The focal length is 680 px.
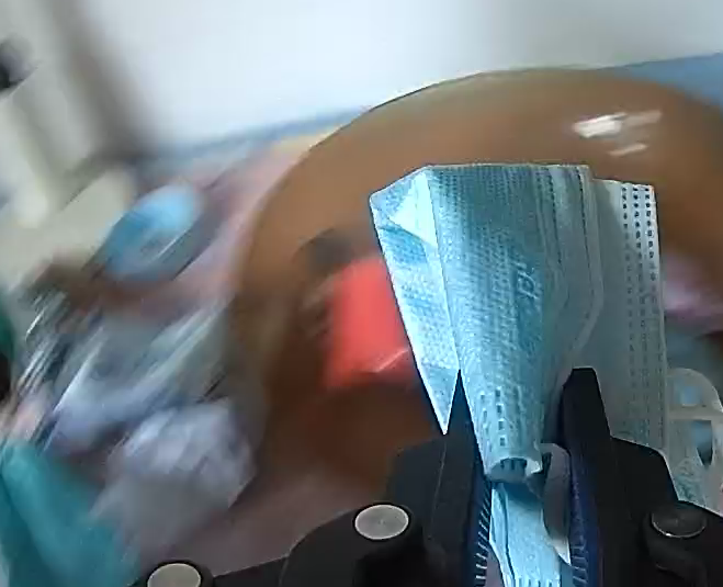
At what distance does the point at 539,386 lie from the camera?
0.10 metres

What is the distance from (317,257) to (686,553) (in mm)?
282

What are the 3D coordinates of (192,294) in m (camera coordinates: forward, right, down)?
(0.401, -0.103, 0.002)

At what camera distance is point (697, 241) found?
0.31 meters

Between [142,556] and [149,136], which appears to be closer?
[142,556]

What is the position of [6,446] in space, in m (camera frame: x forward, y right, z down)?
(0.329, -0.198, 0.086)

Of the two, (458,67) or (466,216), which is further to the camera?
(458,67)

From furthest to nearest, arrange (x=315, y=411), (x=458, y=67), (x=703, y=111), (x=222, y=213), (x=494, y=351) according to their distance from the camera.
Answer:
(x=458, y=67) → (x=222, y=213) → (x=703, y=111) → (x=315, y=411) → (x=494, y=351)

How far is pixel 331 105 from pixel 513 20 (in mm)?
154

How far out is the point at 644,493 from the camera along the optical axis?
0.08m

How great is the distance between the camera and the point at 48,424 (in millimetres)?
332

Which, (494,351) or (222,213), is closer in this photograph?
(494,351)

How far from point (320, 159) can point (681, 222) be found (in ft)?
0.62

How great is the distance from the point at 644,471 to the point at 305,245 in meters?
0.27

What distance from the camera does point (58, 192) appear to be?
479mm

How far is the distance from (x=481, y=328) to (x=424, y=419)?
7.39 inches

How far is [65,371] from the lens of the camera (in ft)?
1.14

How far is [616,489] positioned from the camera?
0.08 meters

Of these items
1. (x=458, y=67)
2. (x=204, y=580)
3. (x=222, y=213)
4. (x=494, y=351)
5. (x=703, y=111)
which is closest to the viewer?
(x=204, y=580)

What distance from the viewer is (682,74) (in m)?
0.46

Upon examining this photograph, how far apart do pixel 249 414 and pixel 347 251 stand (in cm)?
9.7

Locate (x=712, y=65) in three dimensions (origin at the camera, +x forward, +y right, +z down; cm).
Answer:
(45.5, 27.0, -17.7)

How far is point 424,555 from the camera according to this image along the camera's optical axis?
80 millimetres
